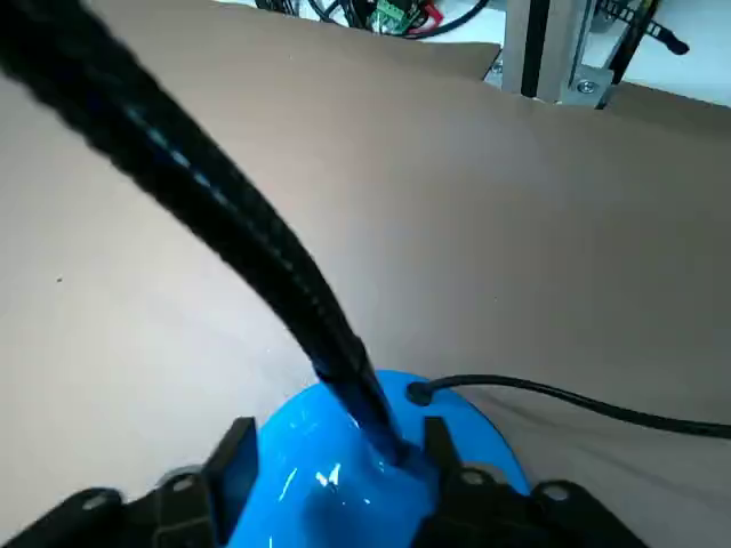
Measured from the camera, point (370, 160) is 301 millimetres away.
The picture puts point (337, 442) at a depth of 200 millimetres.
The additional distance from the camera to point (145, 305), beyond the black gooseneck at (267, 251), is 219 millimetres.
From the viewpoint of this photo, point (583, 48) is 272 millimetres away.
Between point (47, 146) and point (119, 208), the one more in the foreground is point (119, 208).
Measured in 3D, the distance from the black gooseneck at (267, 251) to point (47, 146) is 435 millimetres.
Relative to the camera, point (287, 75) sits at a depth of 363 millimetres.
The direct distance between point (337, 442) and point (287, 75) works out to 296 millimetres.
